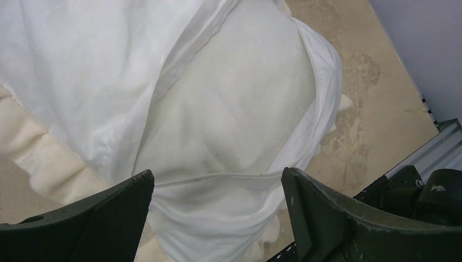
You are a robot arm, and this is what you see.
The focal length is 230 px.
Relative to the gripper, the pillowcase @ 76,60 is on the left.
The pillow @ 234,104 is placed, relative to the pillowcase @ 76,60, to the right in this shot.
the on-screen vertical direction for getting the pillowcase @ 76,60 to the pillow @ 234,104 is down
